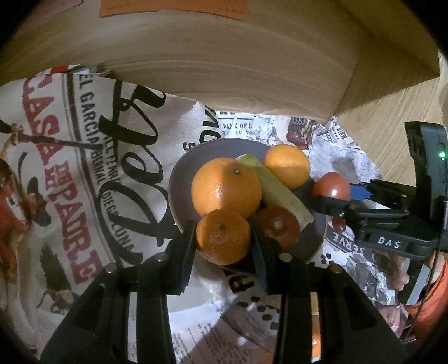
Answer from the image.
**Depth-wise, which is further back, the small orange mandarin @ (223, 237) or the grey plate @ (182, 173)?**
The grey plate.

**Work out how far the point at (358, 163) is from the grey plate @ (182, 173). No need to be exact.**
39 cm.

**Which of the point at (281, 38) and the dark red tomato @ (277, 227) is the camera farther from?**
The point at (281, 38).

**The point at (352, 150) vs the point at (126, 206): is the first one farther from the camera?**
Yes.

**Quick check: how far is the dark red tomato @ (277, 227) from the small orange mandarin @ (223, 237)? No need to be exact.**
6 cm.

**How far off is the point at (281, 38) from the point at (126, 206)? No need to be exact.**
33 cm.

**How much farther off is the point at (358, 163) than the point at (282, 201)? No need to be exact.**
15 cm.

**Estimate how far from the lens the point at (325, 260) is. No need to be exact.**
16 cm.

